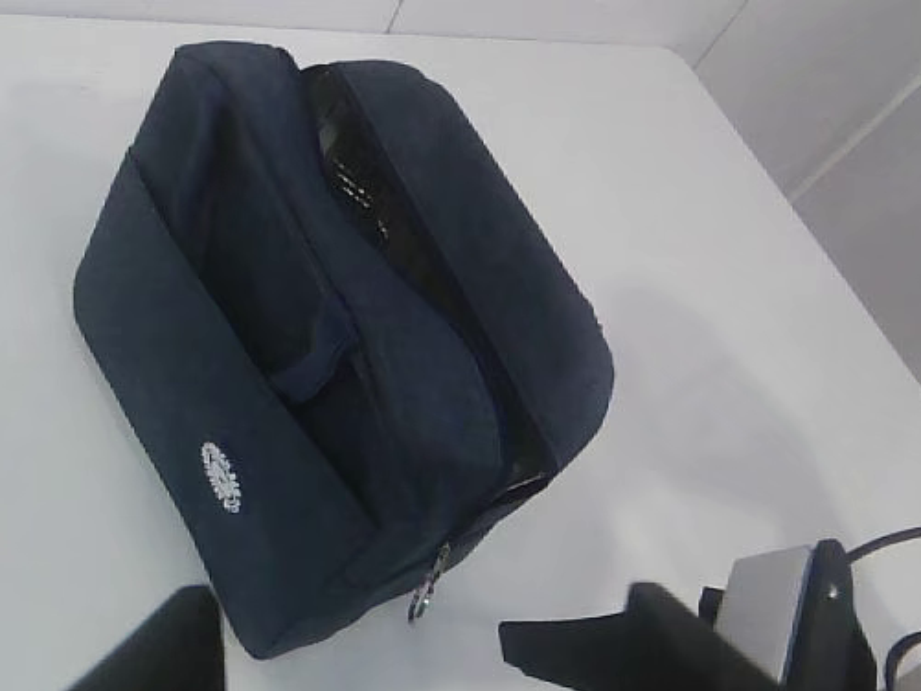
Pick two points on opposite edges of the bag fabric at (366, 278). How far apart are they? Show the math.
Actual size ~ 21.1 cm
Edge pixels: (127, 413), (515, 195)
Size in the image = sqrt((515 - 127)**2 + (413 - 195)**2) = 445 px
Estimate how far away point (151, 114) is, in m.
0.37
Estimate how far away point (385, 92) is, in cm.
37.2
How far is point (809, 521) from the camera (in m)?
0.62
